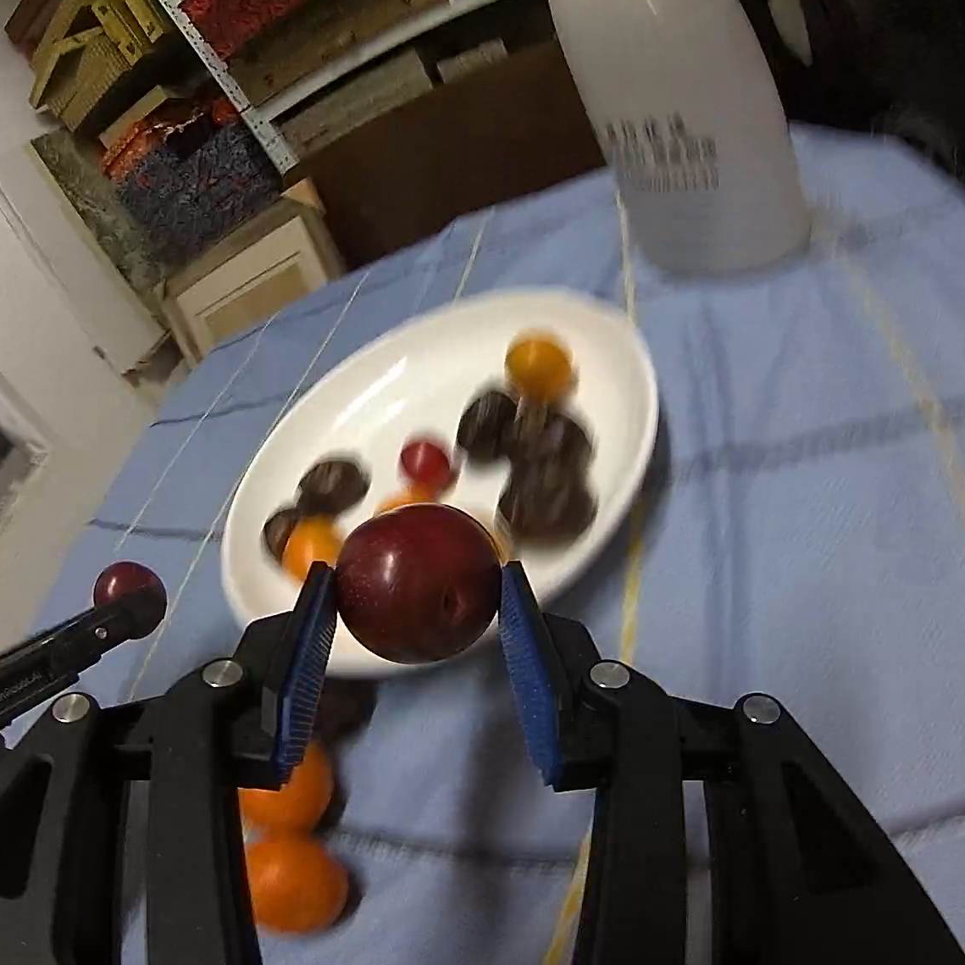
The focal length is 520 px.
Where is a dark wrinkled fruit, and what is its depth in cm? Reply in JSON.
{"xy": [337, 484], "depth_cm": 29.8}
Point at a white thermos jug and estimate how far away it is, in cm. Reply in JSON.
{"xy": [662, 48], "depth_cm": 20.4}
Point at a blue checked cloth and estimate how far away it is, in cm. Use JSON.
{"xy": [803, 568], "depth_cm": 15.5}
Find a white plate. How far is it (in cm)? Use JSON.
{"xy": [417, 377], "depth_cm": 36.5}
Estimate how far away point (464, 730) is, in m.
0.185
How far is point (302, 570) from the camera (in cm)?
24.2
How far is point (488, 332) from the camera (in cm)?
34.5
